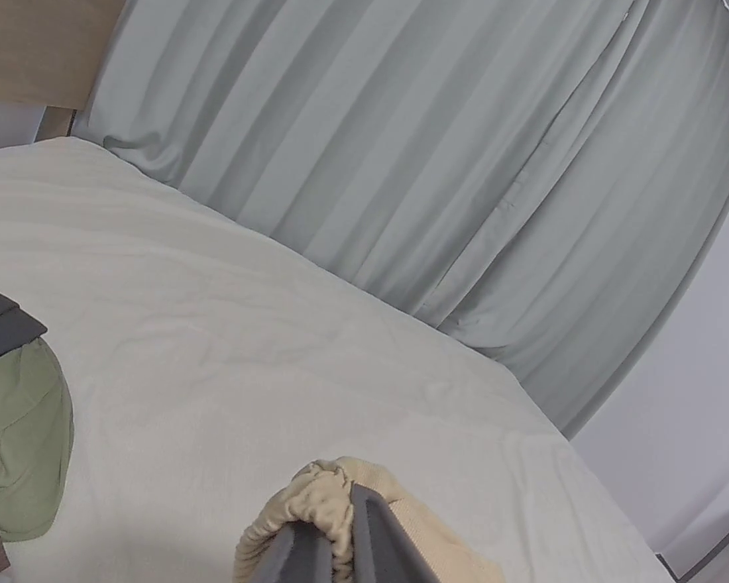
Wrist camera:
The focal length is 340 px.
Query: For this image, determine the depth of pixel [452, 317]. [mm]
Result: Pixel [452, 317] is at a depth of 1429 mm.
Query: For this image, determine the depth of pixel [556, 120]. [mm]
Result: Pixel [556, 120] is at a depth of 1140 mm.
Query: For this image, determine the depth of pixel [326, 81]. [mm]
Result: Pixel [326, 81] is at a depth of 949 mm.
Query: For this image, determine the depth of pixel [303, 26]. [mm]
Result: Pixel [303, 26] is at a depth of 888 mm.
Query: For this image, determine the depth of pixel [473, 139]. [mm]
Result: Pixel [473, 139] is at a depth of 1141 mm.
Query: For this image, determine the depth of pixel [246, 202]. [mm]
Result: Pixel [246, 202] is at a depth of 1054 mm.
